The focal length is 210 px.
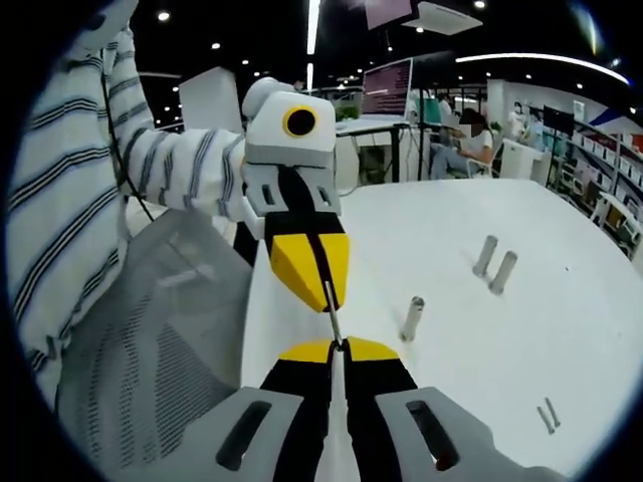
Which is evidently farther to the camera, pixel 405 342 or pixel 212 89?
pixel 212 89

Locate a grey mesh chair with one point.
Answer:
[162, 332]

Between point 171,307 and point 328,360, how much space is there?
203mm

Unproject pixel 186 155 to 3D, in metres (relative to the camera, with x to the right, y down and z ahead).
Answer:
(-0.185, -0.114, 0.206)

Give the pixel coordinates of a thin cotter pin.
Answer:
(332, 314)

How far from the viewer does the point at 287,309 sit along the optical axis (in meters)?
0.26

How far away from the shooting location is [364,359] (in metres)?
0.08

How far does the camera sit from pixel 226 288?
0.885ft

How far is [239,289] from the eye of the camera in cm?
29.1

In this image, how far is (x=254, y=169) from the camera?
157 millimetres

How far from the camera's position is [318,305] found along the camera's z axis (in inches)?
4.23

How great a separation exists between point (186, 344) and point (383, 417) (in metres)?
0.22

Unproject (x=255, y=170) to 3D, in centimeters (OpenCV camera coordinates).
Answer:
(-6.1, -6.0, 15.6)

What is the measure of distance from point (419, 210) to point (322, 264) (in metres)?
0.40

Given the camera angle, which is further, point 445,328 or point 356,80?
point 356,80

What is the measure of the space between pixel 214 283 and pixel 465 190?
2.199 ft

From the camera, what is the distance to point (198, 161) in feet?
0.69

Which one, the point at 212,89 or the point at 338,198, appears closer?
the point at 338,198

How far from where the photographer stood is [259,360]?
0.663 feet
